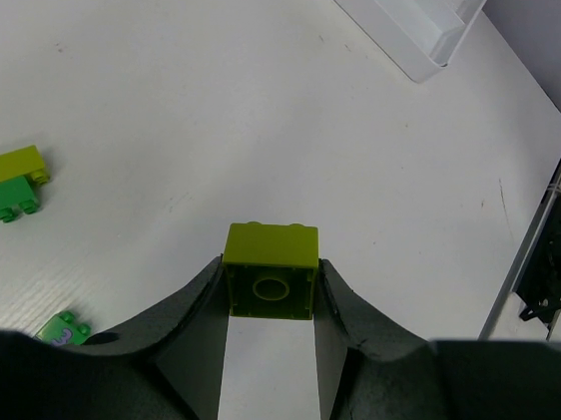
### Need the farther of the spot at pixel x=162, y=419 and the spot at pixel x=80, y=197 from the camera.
The spot at pixel x=80, y=197

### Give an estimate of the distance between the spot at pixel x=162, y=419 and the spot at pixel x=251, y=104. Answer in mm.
Roughly 379mm

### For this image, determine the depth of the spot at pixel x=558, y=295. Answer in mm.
Roughly 543mm

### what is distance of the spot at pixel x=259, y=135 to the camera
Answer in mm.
Roughly 411mm

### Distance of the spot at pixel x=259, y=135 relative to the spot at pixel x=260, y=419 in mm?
Roughly 279mm

